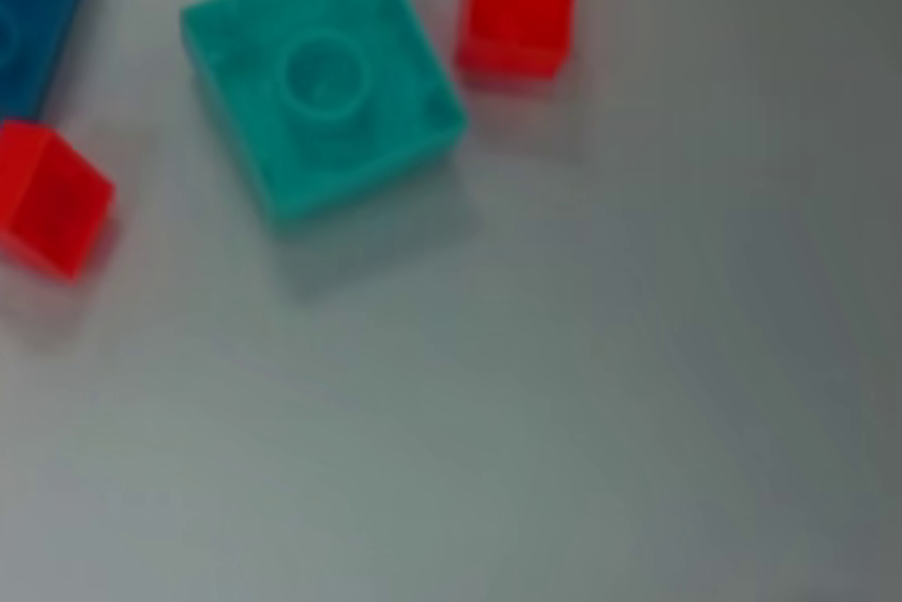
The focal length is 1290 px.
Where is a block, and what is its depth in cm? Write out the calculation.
Location: (320, 73)
Endpoints: (223, 128), (420, 29)
Span in the image = sqrt((420 - 223)^2 + (128 - 29)^2) = 220 px
Actual span ≈ 3.2 cm
Depth = focal length * actual span / span in the image = 1290 * 3.2 / 220 = 18.8 cm
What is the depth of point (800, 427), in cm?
20.1
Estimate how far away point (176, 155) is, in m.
0.20
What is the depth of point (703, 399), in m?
0.20
